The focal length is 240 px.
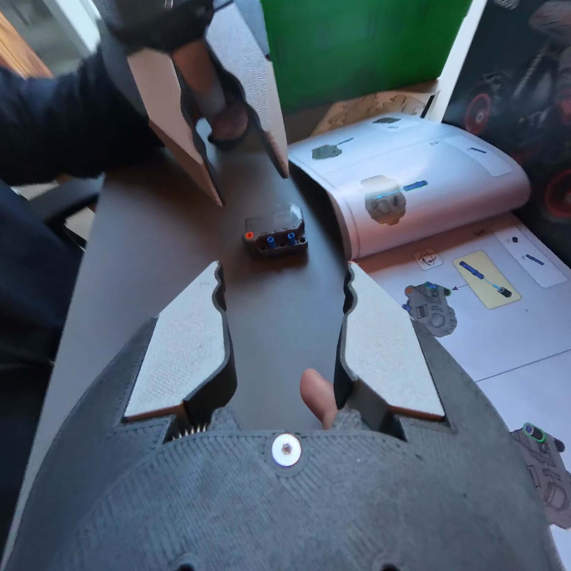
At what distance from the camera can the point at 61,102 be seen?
10.26 inches

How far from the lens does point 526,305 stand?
0.493ft

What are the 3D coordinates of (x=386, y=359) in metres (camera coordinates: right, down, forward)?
(0.032, 0.023, 0.075)

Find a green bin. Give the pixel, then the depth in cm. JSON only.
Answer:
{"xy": [355, 46], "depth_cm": 24.3}

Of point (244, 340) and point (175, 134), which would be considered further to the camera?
point (244, 340)

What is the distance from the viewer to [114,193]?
0.946 ft

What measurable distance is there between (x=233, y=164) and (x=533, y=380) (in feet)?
1.01

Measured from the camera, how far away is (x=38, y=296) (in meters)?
0.24

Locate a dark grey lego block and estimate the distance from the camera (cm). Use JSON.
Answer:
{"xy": [275, 235], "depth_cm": 18.6}

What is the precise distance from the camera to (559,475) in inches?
4.49

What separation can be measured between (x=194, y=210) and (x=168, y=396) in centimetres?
22.4

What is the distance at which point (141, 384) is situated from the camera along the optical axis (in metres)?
0.07

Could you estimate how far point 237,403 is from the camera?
15.5cm

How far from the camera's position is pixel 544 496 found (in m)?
0.11

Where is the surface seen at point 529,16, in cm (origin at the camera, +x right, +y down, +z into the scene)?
(13.4, -14.8, 13.2)

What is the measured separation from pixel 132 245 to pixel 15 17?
16.202 feet

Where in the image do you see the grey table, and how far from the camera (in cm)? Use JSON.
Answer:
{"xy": [154, 247], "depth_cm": 23.4}

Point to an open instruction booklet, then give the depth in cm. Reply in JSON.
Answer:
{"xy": [432, 173], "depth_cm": 16.4}

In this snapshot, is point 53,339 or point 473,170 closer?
point 473,170

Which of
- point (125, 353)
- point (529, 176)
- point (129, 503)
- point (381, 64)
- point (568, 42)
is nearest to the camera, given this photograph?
point (129, 503)

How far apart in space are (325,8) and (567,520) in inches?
14.96
